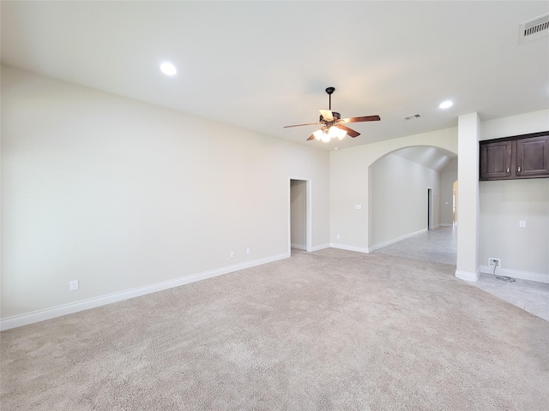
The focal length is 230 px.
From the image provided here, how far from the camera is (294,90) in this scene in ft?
10.3

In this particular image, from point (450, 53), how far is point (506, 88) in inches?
60.6

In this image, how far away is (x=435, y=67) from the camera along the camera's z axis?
8.67 ft

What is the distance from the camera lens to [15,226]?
2623 millimetres

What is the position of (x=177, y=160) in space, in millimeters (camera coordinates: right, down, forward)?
(-1629, -753, 3881)

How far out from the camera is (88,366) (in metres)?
2.03

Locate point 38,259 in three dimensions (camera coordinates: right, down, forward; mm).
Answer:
(-2809, 648, 2758)

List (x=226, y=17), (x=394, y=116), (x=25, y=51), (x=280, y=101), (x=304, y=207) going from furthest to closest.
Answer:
(x=304, y=207) > (x=394, y=116) > (x=280, y=101) > (x=25, y=51) > (x=226, y=17)

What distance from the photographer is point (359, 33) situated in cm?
211

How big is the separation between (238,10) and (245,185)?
3.23 meters

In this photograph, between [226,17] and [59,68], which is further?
[59,68]

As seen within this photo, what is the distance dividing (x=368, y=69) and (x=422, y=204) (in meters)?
9.69

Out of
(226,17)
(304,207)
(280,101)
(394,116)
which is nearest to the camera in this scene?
(226,17)

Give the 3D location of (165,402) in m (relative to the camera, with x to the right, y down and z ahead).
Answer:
(-0.77, 1.41, 1.66)

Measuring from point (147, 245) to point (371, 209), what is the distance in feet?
18.0

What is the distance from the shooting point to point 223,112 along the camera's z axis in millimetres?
3947

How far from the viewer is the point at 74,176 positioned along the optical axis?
298 centimetres

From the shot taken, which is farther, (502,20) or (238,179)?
(238,179)

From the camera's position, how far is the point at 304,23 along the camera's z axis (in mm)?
1995

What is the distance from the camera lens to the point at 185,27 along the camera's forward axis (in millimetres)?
2033

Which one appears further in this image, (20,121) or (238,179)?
(238,179)

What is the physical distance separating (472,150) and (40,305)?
672 centimetres

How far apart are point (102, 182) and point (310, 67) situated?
308 cm
